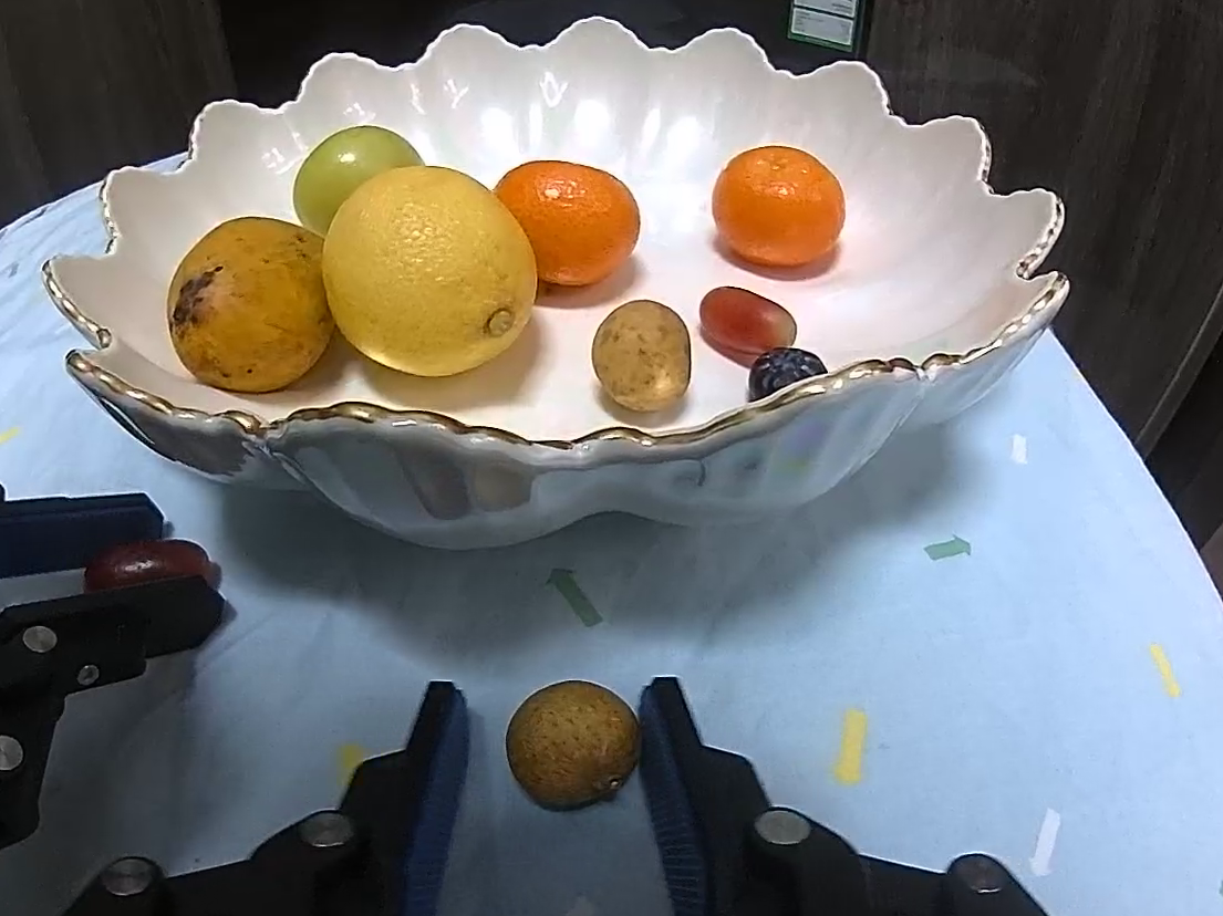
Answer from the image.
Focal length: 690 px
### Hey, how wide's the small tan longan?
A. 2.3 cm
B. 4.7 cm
A.

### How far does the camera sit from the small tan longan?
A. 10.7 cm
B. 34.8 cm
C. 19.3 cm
A.

